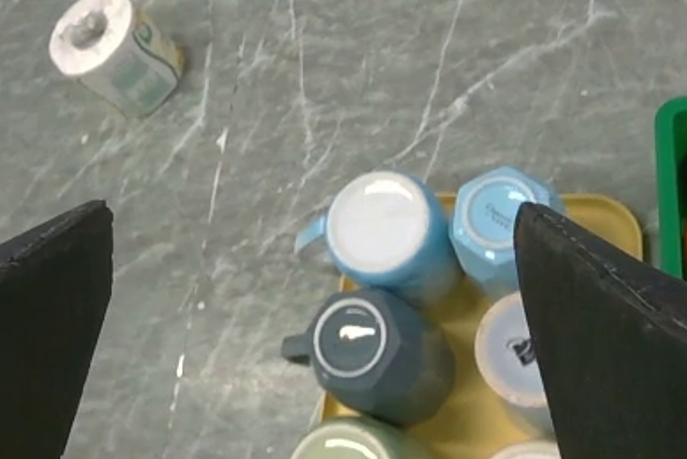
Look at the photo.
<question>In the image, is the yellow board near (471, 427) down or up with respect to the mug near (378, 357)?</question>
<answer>down</answer>
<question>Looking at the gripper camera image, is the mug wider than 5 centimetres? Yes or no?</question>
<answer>yes</answer>
